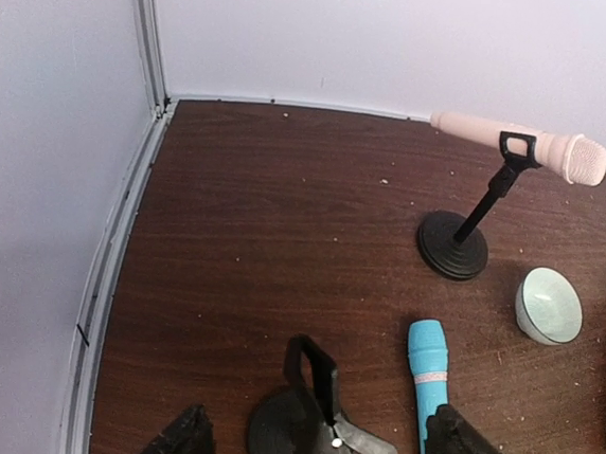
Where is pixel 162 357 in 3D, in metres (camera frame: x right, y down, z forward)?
(-0.156, 0.142, 0.355)

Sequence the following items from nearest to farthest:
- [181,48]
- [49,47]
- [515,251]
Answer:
[49,47], [515,251], [181,48]

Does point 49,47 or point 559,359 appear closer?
point 49,47

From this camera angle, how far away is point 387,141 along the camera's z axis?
60.4cm

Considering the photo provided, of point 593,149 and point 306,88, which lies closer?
point 593,149

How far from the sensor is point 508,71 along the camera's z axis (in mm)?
573

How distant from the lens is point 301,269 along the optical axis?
43.8 centimetres

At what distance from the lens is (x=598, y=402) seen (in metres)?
0.353

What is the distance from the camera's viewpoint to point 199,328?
38.0cm

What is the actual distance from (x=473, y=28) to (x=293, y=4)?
31.4 cm

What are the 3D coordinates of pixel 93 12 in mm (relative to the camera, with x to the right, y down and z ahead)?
(-271, -279, 350)

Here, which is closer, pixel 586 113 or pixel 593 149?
pixel 593 149

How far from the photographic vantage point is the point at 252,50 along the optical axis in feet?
1.876

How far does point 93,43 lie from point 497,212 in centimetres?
66.0

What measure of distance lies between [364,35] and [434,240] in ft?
1.200

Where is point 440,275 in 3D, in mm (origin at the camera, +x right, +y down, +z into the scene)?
(186, 65, 455)

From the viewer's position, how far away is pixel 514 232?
517 millimetres

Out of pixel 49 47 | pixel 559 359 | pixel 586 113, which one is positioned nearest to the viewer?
pixel 49 47

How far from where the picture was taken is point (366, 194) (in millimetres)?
523

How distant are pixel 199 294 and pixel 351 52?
0.470m

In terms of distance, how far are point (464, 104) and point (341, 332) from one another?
0.532 metres

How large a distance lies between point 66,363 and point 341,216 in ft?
1.349

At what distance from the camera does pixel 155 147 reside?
1.788 ft
